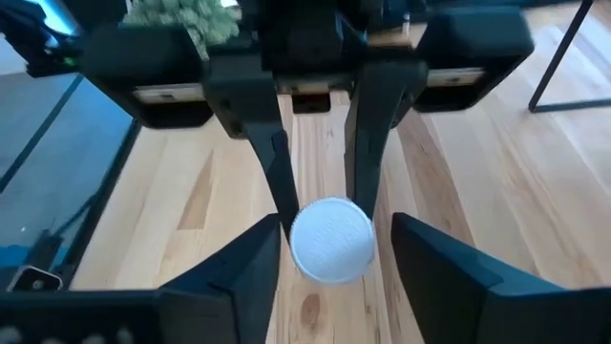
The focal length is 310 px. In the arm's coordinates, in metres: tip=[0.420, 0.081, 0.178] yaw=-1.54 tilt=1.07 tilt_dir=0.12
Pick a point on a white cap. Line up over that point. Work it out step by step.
White cap: pixel (330, 238)
Where the gripper would land: (340, 226)
Error right in the image ≈ -0.002 m
Error up in the image ≈ -0.010 m
Image right, in the arm's axes = (cos(yaw), sin(yaw)) = (cos(-1.54), sin(-1.54)) = (0.031, -1.000)
Image up, in the arm's axes = (-sin(yaw), cos(yaw)) = (1.000, 0.031)
Move = error right × image right + error up × image up = -0.002 × (0.031, -1.000) + (-0.010) × (1.000, 0.031) = (-0.010, 0.002) m
New position = tip + move = (0.420, 0.081) + (-0.010, 0.002) = (0.410, 0.083) m
Length of the move = √((-0.010)² + 0.002²) = 0.010 m
Lined up already (within 0.02 m)? 0.010 < 0.02, so yes
